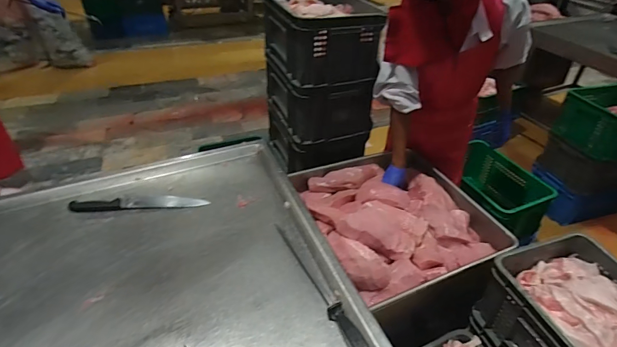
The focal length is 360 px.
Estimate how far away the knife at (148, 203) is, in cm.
103.5
